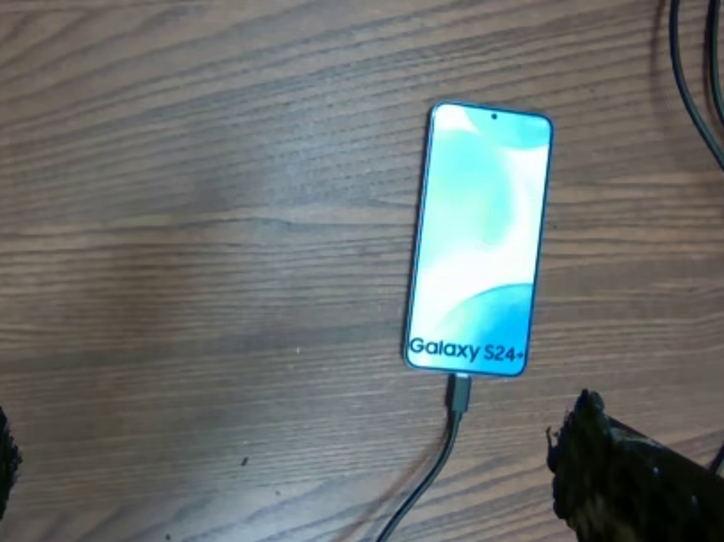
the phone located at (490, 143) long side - 15.6 centimetres
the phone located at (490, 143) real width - 7.4 centimetres
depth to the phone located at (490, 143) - 34.0 centimetres
